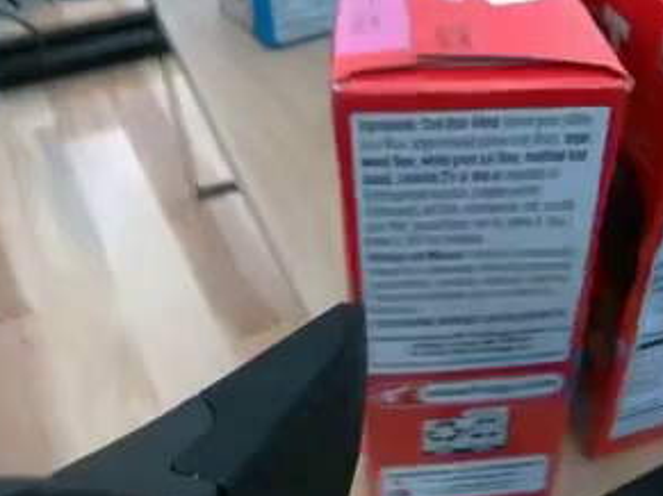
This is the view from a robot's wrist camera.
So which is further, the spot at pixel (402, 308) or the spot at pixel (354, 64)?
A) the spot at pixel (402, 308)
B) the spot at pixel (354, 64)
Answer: A
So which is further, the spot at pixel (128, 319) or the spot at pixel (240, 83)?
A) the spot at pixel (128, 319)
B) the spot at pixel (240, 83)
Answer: A
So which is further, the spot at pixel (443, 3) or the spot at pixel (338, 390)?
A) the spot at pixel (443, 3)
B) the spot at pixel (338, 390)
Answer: A
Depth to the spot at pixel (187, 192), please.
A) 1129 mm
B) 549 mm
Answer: B
